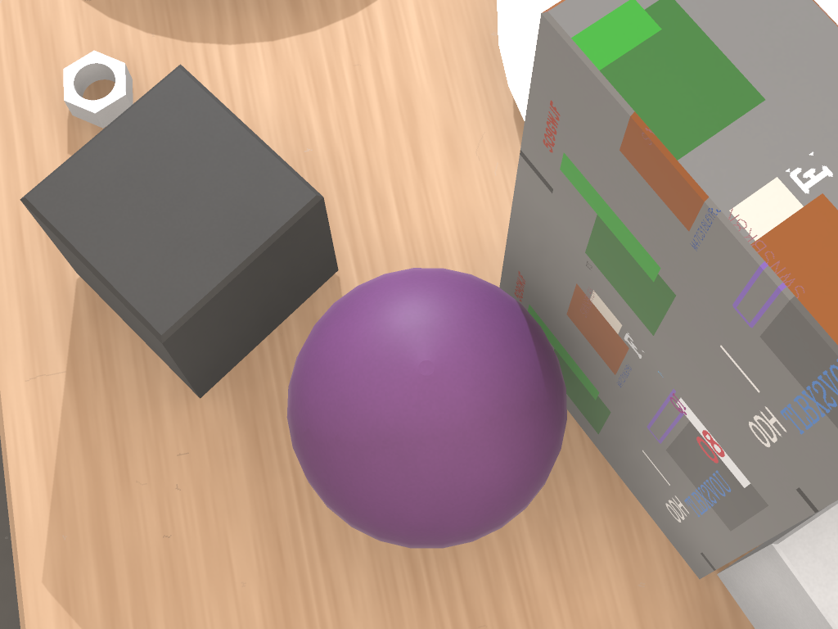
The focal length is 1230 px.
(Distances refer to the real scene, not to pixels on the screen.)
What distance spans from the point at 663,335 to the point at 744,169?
59 mm

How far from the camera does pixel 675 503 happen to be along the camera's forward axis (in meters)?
0.318

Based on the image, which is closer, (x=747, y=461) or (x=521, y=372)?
(x=747, y=461)

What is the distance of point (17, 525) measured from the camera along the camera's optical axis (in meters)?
0.349

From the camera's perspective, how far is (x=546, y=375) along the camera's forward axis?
11.89 inches

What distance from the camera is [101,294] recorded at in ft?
1.169

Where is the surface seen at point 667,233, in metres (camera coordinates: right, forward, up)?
(0.045, 0.221, 0.015)

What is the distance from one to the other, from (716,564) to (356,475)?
9.9 centimetres

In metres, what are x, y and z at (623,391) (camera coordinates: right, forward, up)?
(0.050, 0.300, -0.019)

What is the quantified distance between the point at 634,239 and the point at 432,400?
0.234ft

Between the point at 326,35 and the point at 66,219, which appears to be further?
the point at 326,35

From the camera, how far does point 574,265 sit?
10.85 inches

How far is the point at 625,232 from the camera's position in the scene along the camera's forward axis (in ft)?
0.780

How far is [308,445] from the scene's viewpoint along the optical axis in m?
0.302

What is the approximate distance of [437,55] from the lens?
39.6 centimetres

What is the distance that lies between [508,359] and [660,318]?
5.4 cm

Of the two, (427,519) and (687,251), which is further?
(427,519)
